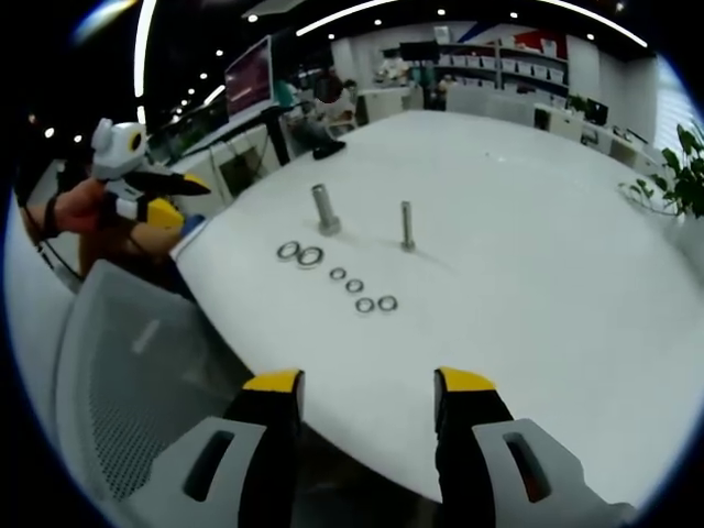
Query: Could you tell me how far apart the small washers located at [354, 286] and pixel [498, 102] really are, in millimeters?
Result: I'd say 1076 millimeters.
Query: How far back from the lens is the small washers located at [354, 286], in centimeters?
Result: Roughly 23.9 centimeters from the viewpoint.
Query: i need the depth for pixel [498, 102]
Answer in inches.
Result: Roughly 27.3 inches.
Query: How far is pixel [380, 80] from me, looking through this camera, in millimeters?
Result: That's 2919 millimeters.
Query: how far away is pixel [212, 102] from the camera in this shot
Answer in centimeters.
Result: I'd say 298.0 centimeters.
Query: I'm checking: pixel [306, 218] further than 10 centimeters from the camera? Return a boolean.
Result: True
